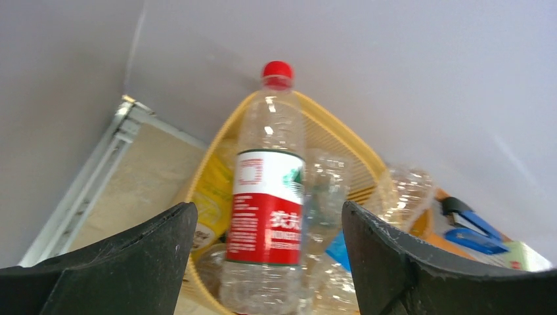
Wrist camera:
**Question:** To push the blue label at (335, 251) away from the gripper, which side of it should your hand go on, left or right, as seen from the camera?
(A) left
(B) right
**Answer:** (A)

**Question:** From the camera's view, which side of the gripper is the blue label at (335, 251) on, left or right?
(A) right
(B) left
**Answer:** (A)

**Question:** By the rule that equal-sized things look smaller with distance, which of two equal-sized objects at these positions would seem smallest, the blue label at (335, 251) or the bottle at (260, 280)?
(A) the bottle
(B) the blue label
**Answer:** (B)

